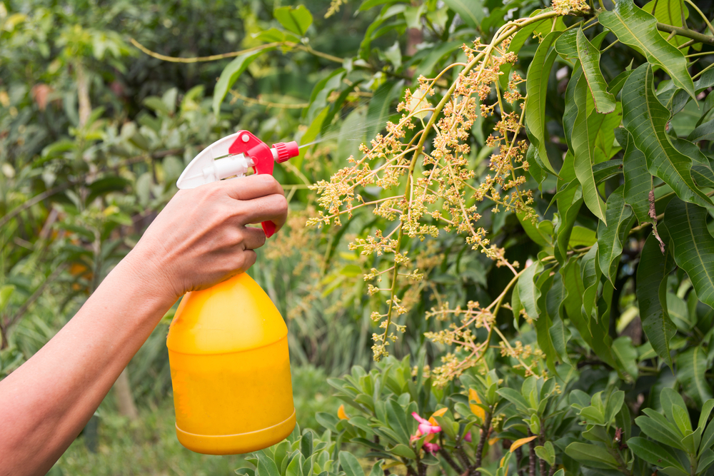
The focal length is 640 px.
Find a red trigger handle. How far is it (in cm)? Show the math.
Location: (262, 159)
Opposite edges: (249, 132), (273, 233)
Apparent span = √((273 − 249)² + (233 − 132)²) = 104 px
Physical span ≈ 8.8 cm
Depth = focal length × physical span / apparent span = 640 × 8.8 / 104 = 54.2 cm
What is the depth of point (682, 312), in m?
0.725
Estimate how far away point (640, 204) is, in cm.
44.8
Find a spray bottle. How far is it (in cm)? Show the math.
Location: (232, 333)
Opposite edges: (229, 453), (235, 133)
Apparent span = √((235 − 229)² + (453 − 133)²) = 320 px
Physical span ≈ 25.4 cm
Depth = focal length × physical span / apparent span = 640 × 25.4 / 320 = 50.8 cm
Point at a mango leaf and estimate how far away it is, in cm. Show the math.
Location: (586, 151)
Opposite edges: (580, 76), (600, 220)
Apparent span = √((600 − 580)² + (220 − 76)²) = 145 px
Physical span ≈ 10.0 cm
Depth = focal length × physical span / apparent span = 640 × 10.0 / 145 = 44.1 cm
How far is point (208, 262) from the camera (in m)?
0.520
